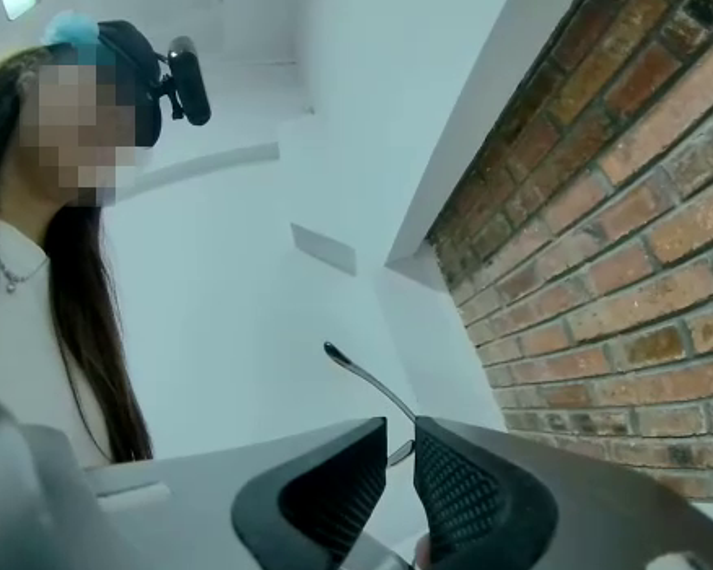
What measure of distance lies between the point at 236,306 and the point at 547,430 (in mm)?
889

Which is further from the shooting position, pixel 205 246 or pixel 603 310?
pixel 205 246

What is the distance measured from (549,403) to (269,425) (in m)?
0.694

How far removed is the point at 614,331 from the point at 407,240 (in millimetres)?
483

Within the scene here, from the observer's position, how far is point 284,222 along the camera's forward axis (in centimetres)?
84.4

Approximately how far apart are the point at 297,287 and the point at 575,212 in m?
0.710

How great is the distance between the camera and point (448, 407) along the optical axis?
0.560 m

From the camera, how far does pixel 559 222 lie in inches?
11.75

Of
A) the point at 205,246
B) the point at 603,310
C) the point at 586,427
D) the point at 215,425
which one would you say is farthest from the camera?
the point at 205,246

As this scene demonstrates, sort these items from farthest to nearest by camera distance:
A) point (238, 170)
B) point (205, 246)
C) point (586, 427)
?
point (238, 170) > point (205, 246) > point (586, 427)

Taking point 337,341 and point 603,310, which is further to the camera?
point 337,341

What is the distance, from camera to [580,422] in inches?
11.53

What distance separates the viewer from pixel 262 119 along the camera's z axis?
101.5 centimetres

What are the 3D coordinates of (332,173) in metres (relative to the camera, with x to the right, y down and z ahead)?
(-0.089, -0.380, 0.815)

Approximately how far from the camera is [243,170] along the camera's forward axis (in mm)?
942

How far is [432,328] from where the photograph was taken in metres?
0.639

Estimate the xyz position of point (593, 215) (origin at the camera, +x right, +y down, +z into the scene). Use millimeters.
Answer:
(324, -104, 240)

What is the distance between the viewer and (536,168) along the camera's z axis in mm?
316

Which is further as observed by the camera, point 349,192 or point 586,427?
point 349,192

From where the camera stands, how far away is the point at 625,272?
0.205 metres

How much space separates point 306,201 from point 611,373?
0.865 metres

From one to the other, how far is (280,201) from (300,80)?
86.1cm

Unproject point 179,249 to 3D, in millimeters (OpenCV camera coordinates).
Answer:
(-631, -127, 809)
